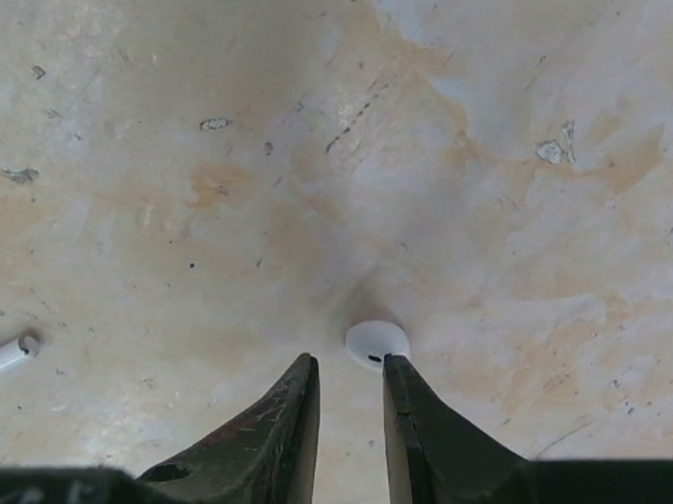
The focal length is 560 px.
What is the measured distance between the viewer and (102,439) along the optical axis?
0.538ft

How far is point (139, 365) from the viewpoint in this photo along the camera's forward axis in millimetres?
154

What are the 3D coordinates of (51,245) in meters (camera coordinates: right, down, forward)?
(-0.067, -0.001, 0.133)

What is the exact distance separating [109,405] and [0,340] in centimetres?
3.3

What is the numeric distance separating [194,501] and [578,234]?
0.15 m

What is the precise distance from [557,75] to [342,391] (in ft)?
0.35

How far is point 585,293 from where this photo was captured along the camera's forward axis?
172 millimetres

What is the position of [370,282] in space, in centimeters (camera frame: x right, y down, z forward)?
(1.0, 0.9, 15.5)

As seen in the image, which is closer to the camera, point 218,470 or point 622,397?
point 218,470

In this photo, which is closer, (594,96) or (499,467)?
(499,467)

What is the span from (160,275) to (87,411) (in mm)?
50

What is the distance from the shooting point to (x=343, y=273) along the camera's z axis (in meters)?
0.15

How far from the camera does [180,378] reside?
159mm

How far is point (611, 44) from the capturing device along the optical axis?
0.441 ft

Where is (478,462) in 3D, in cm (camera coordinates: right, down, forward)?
(2.0, 2.9, 7.5)

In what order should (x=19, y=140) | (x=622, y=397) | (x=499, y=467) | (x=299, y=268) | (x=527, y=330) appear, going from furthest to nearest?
(x=622, y=397), (x=527, y=330), (x=299, y=268), (x=19, y=140), (x=499, y=467)

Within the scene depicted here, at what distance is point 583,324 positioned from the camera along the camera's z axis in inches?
7.02

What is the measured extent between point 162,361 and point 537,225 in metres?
0.11

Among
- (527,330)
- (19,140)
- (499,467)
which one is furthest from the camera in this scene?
(527,330)

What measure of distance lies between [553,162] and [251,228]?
0.08m

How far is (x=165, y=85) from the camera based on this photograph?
12.1 centimetres

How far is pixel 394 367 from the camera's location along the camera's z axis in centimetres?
12.9
